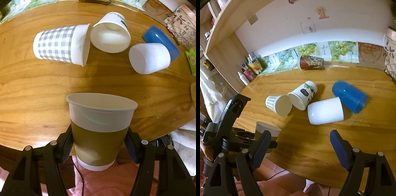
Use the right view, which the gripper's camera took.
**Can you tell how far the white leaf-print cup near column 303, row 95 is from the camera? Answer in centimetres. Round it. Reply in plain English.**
The range from the camera to the white leaf-print cup near column 303, row 95 is 27 centimeters.

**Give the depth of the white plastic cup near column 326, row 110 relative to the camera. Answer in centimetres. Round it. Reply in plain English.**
The white plastic cup near column 326, row 110 appears at a camera distance of 22 centimeters.

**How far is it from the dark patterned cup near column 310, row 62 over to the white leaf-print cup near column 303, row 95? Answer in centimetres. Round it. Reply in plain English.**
From the dark patterned cup near column 310, row 62 to the white leaf-print cup near column 303, row 95 it is 20 centimeters.

